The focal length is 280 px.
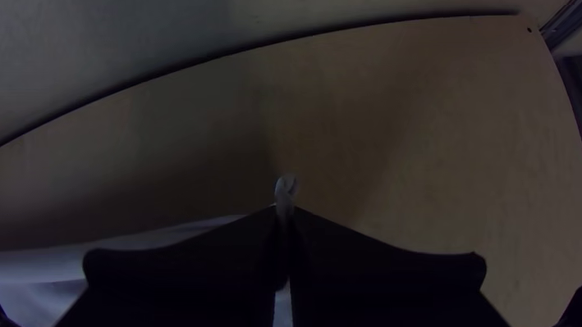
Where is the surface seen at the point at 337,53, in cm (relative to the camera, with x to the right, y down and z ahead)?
(3.6, -8.3, 20.0)

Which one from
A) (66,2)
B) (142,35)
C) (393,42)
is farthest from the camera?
(393,42)

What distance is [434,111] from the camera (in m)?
0.190

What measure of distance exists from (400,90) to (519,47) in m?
0.157

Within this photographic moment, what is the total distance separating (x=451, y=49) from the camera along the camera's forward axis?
0.196 m

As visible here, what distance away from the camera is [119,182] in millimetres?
195

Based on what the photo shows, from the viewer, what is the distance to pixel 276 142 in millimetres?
193

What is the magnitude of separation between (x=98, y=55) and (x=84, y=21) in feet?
0.138

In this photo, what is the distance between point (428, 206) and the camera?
182 millimetres

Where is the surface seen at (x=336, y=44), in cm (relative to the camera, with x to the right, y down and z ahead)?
(3.6, -9.1, 20.2)

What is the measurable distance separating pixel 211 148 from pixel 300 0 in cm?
12.7

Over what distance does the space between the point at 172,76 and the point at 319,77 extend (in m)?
0.117

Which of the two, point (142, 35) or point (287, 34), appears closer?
point (142, 35)

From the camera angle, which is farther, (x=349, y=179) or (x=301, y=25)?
(x=301, y=25)

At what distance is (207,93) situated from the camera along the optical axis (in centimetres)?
20.1

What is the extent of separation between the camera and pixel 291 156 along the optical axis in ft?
0.628

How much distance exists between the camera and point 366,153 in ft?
0.620

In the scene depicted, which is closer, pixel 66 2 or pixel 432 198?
pixel 66 2

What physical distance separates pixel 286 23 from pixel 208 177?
13.3cm

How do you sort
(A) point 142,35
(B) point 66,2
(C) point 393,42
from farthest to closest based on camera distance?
(C) point 393,42
(A) point 142,35
(B) point 66,2

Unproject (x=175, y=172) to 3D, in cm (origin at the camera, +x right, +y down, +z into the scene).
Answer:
(-8.4, 0.8, 19.3)

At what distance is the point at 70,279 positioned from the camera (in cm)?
13.9

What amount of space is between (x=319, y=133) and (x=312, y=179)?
33mm
